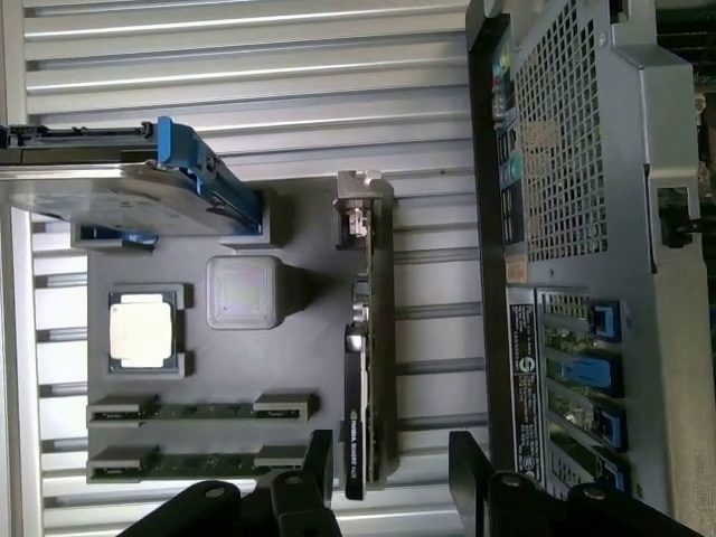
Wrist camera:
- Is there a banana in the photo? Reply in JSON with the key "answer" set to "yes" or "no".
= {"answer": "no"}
- The spot at pixel (324, 418) and the spot at pixel (238, 218): which of them is farther from the lens?
= spot at pixel (324, 418)
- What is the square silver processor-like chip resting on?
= The chip is resting on a flat grey holder.
- Tell which is farther away: the spot at pixel (120, 231) or the spot at pixel (592, 497).
= spot at pixel (120, 231)
- Tell me which of the spot at pixel (269, 261) and the spot at pixel (590, 464) is more distant from the lens.
= spot at pixel (590, 464)
- What is the depth value of the chip seen at (144, 328) in m? No need to be exact. Just the number.
= 0.29
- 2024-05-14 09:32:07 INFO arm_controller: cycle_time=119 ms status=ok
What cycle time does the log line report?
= The log line reports a cycle time of 119 ms.
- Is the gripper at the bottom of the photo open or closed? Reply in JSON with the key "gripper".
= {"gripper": "open"}
